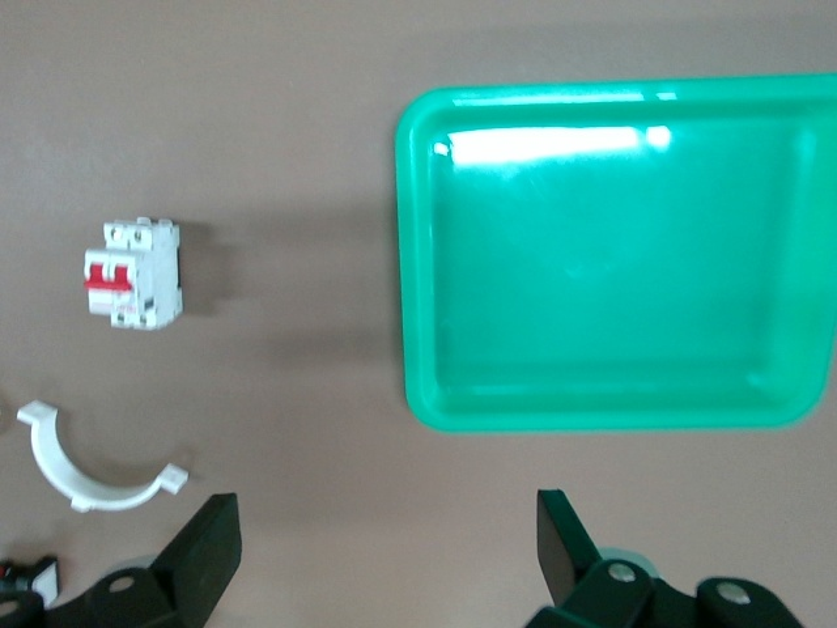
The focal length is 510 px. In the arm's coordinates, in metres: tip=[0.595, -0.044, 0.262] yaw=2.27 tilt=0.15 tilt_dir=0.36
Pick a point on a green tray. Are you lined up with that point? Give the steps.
Green tray: pixel (617, 247)
Spot straight below the gripper: (420, 312)
Offset right in the image ≈ 0.157 m
Offset up in the image ≈ 0.048 m
Image right, in the arm's axes = (cos(yaw), sin(yaw)) = (cos(2.27), sin(2.27)) = (-0.644, 0.765)
Image up, in the arm's axes = (-sin(yaw), cos(yaw)) = (-0.765, -0.644)
Move = offset right × image right + offset up × image up = 0.157 × (-0.644, 0.765) + 0.048 × (-0.765, -0.644) = (-0.138, 0.089) m
Goal = tip + move = (0.595, -0.044) + (-0.138, 0.089) = (0.457, 0.045) m
Distance to move = √((-0.138)² + 0.089²) = 0.164 m
Lined up (within 0.02 m)? 0.164 ≥ 0.02, so no
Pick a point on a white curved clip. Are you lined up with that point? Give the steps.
White curved clip: pixel (88, 493)
Spot straight below the gripper: (420, 312)
Offset right in the image ≈ -0.309 m
Offset up in the image ≈ -0.175 m
Image right, in the arm's axes = (cos(yaw), sin(yaw)) = (cos(2.27), sin(2.27)) = (-0.644, 0.765)
Image up, in the arm's axes = (-sin(yaw), cos(yaw)) = (-0.765, -0.644)
Move = offset right × image right + offset up × image up = -0.309 × (-0.644, 0.765) + (-0.175) × (-0.765, -0.644) = (0.333, -0.124) m
Goal = tip + move = (0.595, -0.044) + (0.333, -0.124) = (0.928, -0.168) m
Distance to move = √(0.333² + (-0.124)²) = 0.355 m
Lined up (within 0.02 m)? 0.355 ≥ 0.02, so no
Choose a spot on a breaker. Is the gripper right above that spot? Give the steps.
Breaker: pixel (132, 278)
Spot straight below the gripper: (420, 312)
Offset right in the image ≈ -0.203 m
Offset up in the image ≈ 0.036 m
Image right, in the arm's axes = (cos(yaw), sin(yaw)) = (cos(2.27), sin(2.27)) = (-0.644, 0.765)
Image up, in the arm's axes = (-sin(yaw), cos(yaw)) = (-0.765, -0.644)
Move = offset right × image right + offset up × image up = -0.203 × (-0.644, 0.765) + 0.036 × (-0.765, -0.644) = (0.103, -0.178) m
Goal = tip + move = (0.595, -0.044) + (0.103, -0.178) = (0.698, -0.222) m
Distance to move = √(0.103² + (-0.178)²) = 0.206 m
Lined up (within 0.02 m)? 0.206 ≥ 0.02, so no
